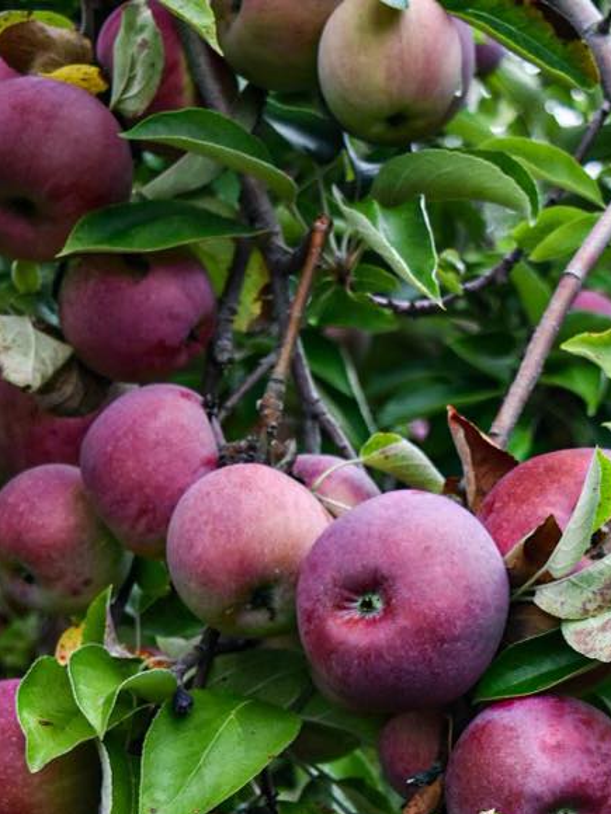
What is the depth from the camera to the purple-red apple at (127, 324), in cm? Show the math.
Edge pixels: (58, 317), (215, 317)
Actual span parallel to the image plane ~ 6.7 cm
Apparent span = 215 - 58 = 157 px
Focal length ~ 3340 px
Distance from the camera = focal length * actual span / apparent span = 3340 * 6.7 / 157 = 142.5 cm
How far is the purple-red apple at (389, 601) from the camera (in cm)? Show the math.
Edge pixels: (402, 490), (402, 711)
Actual span parallel to the image plane ~ 8.3 cm
Apparent span = 711 - 490 = 221 px
Distance from the camera = focal length * actual span / apparent span = 3340 * 8.3 / 221 = 125.4 cm
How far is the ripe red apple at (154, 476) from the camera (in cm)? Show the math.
Edge pixels: (148, 385), (148, 556)
Actual span parallel to the image plane ~ 7.0 cm
Apparent span = 556 - 385 = 171 px
Distance from the camera = focal length * actual span / apparent span = 3340 * 7.0 / 171 = 136.7 cm
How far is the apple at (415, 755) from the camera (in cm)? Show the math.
Edge pixels: (407, 713), (407, 798)
Actual span parallel to the image plane ~ 3.3 cm
Apparent span = 798 - 713 = 85 px
Distance from the camera = focal length * actual span / apparent span = 3340 * 3.3 / 85 = 129.7 cm
